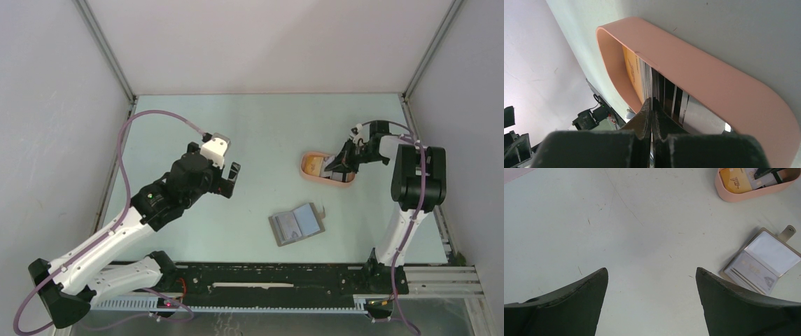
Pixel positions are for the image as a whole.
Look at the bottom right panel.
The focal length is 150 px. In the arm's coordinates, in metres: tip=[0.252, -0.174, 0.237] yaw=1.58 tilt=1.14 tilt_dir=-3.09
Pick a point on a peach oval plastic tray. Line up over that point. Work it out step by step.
Peach oval plastic tray: at (728, 197)
Where the gripper would land: (661, 283)
Offset right in the picture ~ 0.175 m
Offset up in the picture ~ 0.207 m
Picture right, in the arm's axes = (cos(yaw), sin(yaw)) = (cos(1.58), sin(1.58)) = (-0.009, 1.000)
Picture up, in the arm's axes = (-sin(yaw), cos(yaw)) = (-1.000, -0.009)
Move = offset right * picture right + offset up * picture up = 0.175 * (-0.009, 1.000) + 0.207 * (-1.000, -0.009) = (-0.209, 0.173) m
Target = tip + move = (0.252, -0.174) + (-0.209, 0.173) = (0.043, -0.001) m
Distance to move = sqrt((-0.209)**2 + 0.173**2) = 0.271 m
Lined up before moving (within 0.02 m)? 0.271 >= 0.02, so no
